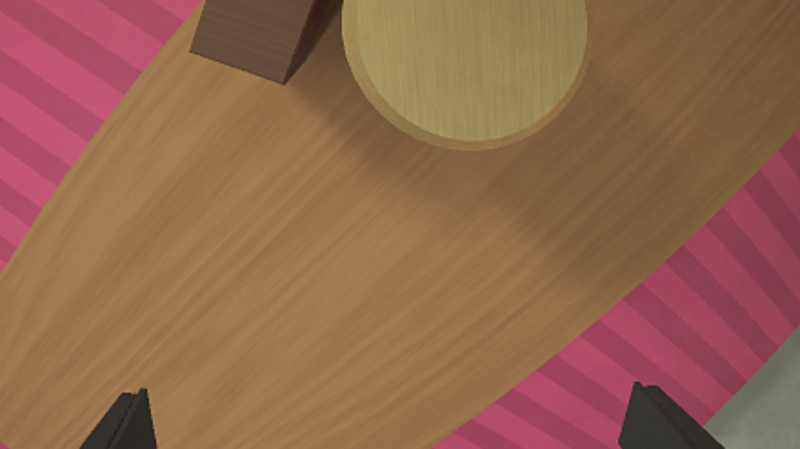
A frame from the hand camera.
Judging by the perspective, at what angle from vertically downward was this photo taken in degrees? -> 22°
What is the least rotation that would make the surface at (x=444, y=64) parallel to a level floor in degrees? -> 0°
